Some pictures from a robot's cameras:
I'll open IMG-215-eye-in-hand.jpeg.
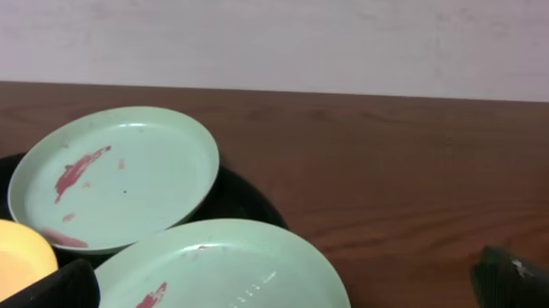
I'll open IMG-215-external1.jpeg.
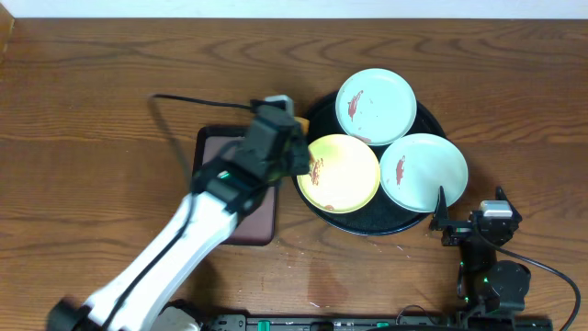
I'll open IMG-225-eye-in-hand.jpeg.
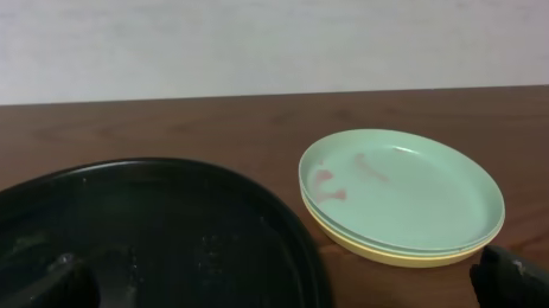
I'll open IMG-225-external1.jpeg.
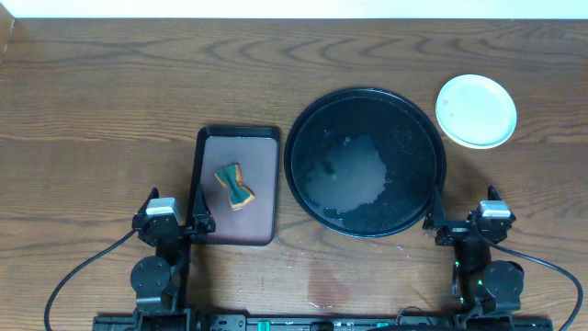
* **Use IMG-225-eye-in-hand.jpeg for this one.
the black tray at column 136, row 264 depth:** 13 inches.
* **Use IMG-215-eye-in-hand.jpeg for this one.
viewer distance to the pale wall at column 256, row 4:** 20 inches.
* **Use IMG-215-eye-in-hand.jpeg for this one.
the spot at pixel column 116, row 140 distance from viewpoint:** 16 inches.
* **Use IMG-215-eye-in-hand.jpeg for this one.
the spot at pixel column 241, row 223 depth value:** 12 inches.
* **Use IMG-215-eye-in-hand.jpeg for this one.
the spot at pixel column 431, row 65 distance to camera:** 22 inches.
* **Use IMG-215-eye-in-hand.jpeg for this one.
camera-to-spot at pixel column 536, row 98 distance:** 23 inches.
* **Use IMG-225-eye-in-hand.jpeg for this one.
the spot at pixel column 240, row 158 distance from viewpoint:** 18 inches.
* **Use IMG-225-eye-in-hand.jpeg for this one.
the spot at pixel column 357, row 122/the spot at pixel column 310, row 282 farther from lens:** The spot at pixel column 357, row 122.
